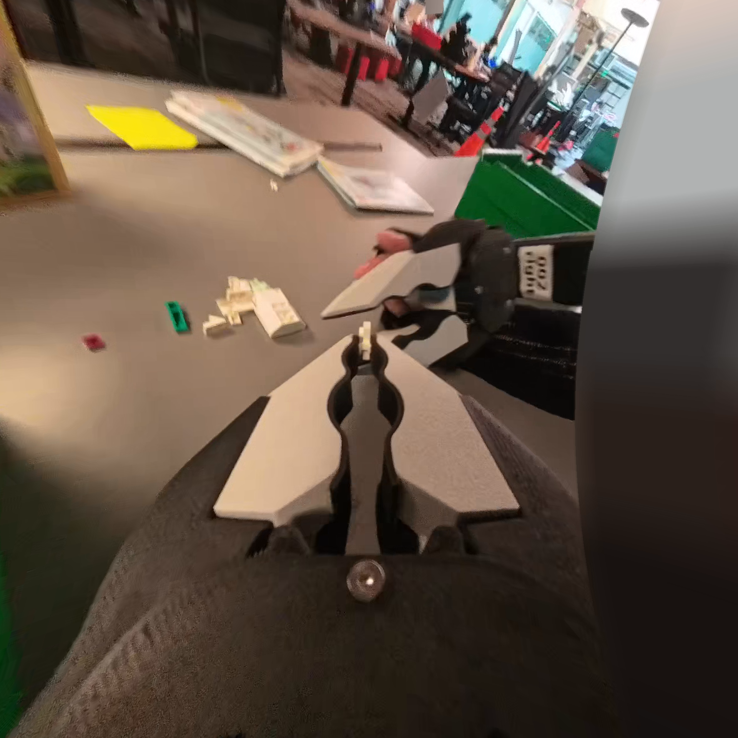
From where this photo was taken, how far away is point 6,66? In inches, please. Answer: roughly 7.5 inches
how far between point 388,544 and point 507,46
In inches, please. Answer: roughly 291.1 inches
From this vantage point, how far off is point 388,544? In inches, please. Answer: roughly 7.6 inches
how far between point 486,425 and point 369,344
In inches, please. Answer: roughly 2.8 inches
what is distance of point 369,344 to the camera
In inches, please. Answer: roughly 5.6 inches
